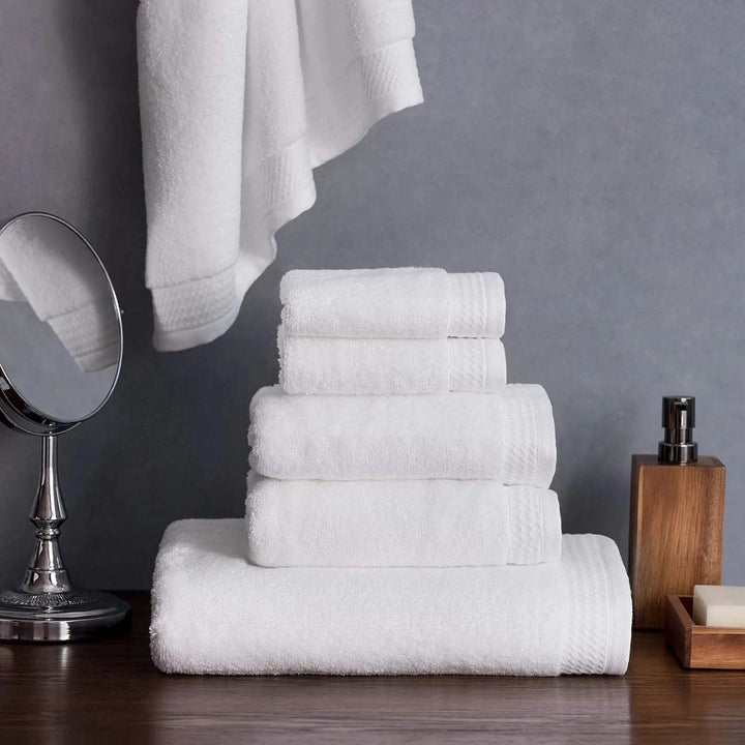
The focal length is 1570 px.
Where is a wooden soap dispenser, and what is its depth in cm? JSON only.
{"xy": [673, 516], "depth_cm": 124.8}
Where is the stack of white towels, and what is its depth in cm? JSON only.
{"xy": [391, 504], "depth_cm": 115.8}
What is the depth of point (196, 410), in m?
1.375
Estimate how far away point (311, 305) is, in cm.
115.9
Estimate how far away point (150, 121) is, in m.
1.261
